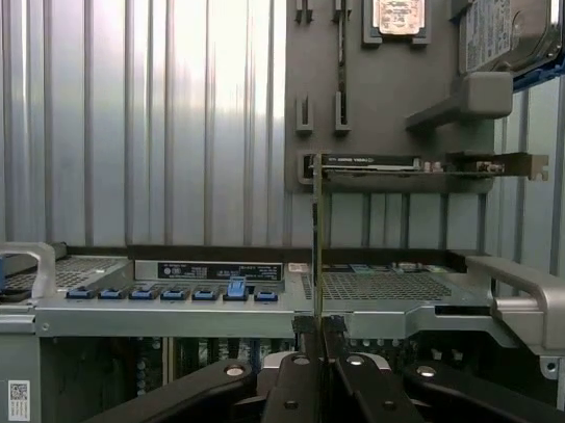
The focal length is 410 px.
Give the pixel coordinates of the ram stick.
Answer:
[316,241]

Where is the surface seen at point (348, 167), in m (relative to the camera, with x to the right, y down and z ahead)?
(0.053, -0.036, 0.331)

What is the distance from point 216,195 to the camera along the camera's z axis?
40.9cm

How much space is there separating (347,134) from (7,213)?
0.34 m

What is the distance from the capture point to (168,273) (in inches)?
15.60

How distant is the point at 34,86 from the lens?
1.323 feet

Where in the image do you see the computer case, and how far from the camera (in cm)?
(272,310), 25.0 cm

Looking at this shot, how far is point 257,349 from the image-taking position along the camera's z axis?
15.61 inches

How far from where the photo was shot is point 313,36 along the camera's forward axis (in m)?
0.39

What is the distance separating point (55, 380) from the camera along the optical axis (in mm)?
272

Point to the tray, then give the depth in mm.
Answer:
[376,84], 395 mm

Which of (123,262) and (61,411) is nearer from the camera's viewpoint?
(61,411)

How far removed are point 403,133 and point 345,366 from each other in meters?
0.33

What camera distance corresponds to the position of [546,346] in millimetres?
249

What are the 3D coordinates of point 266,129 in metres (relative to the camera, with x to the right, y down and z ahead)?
(-0.015, -0.082, 0.406)

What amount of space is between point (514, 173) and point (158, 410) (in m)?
0.31

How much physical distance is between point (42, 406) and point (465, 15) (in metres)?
0.46

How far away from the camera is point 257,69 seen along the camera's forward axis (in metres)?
0.40

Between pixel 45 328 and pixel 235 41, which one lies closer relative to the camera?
pixel 45 328

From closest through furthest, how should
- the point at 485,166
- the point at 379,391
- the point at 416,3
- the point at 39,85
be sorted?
the point at 379,391 < the point at 485,166 < the point at 416,3 < the point at 39,85
